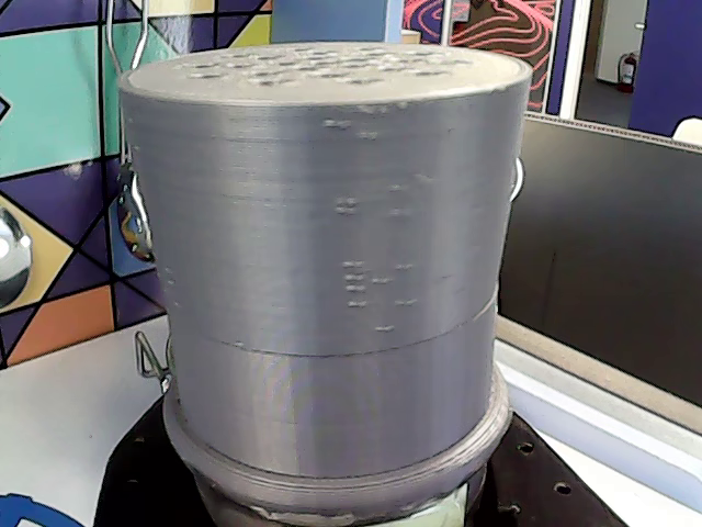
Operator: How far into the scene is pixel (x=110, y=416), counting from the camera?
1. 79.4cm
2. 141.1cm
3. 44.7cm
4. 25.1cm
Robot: 4
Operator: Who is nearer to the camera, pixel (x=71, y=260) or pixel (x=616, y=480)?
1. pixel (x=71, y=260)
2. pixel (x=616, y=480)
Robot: 2
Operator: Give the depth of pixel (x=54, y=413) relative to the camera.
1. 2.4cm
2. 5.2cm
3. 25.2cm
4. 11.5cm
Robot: 3
